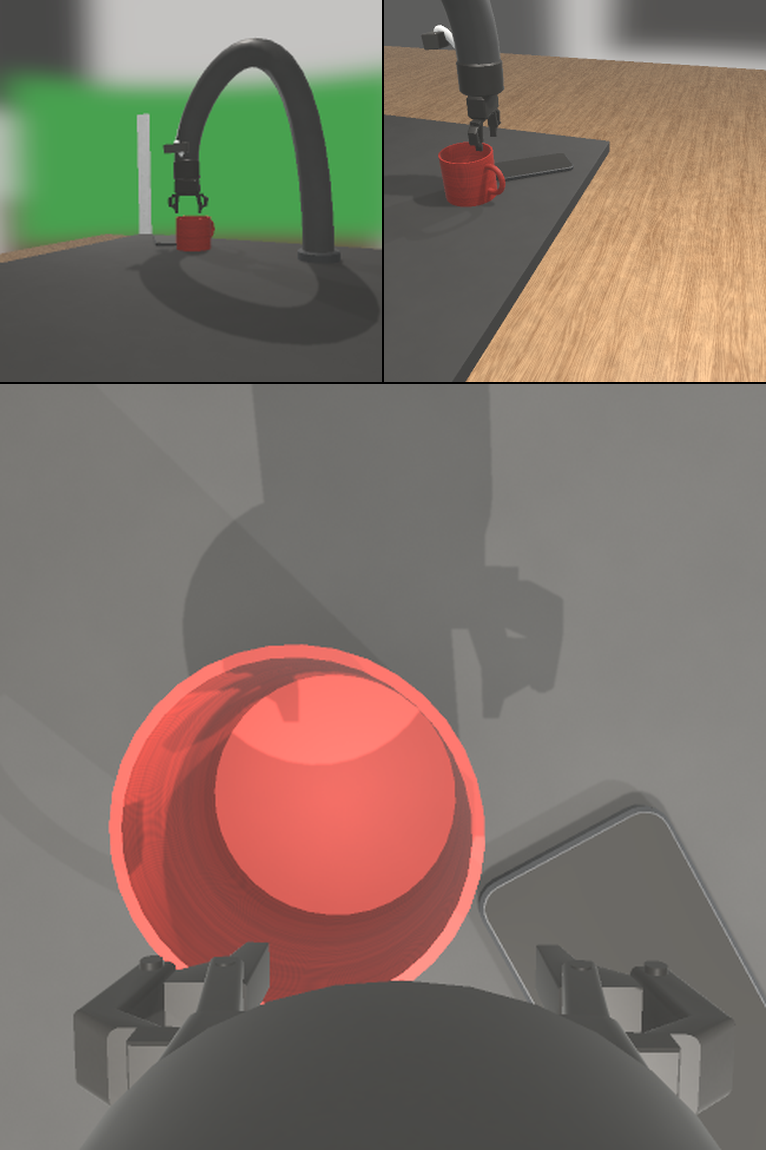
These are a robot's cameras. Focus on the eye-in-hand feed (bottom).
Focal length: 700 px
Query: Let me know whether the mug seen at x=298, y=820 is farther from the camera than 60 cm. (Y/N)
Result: N
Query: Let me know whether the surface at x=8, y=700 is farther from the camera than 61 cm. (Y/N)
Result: N
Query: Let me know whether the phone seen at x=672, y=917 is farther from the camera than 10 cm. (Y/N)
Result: Y
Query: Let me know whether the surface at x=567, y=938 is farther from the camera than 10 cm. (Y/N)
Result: Y
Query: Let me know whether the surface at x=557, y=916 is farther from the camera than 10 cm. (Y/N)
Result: Y
